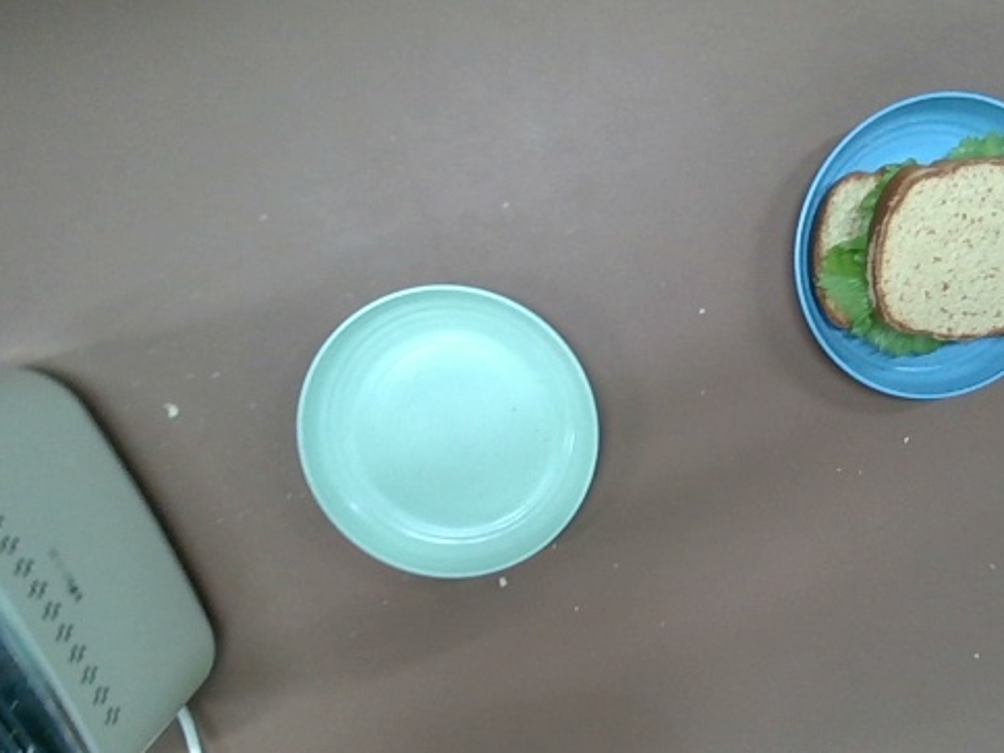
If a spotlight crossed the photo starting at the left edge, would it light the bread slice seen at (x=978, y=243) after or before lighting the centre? After
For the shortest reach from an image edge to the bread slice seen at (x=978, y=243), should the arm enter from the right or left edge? Right
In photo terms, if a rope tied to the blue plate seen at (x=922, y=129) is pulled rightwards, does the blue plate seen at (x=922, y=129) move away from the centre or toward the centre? Away from the centre
